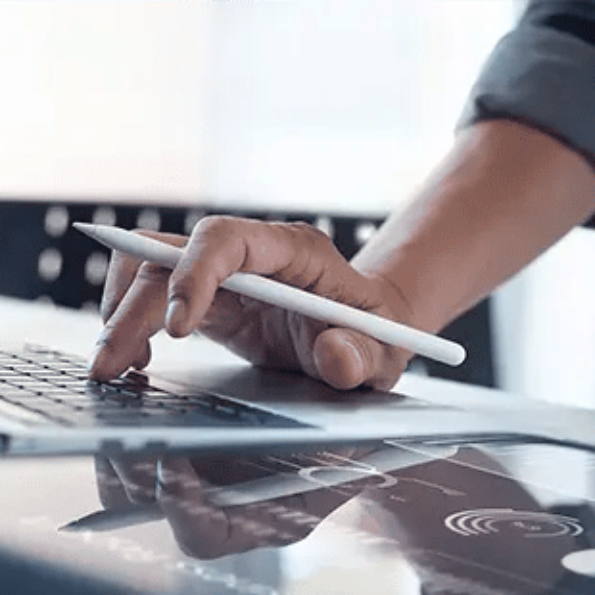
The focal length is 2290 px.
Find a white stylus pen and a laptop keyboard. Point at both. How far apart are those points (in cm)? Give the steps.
White stylus pen: at (288, 296), depth ≈ 92.3 cm
Laptop keyboard: at (100, 402), depth ≈ 88.5 cm
Difference across the image ≈ 8.6 cm
Depth difference = 92.3 - 88.5 = 3.8 cm
Straight-line distance = sqrt(difference across the image^2 + depth difference^2) = sqrt(8.6^2 + 3.8^2) = 9.4 cm
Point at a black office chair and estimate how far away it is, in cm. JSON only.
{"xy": [83, 265], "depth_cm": 172.0}
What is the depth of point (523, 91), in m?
1.109
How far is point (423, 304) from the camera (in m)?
1.072
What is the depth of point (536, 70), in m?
1.105
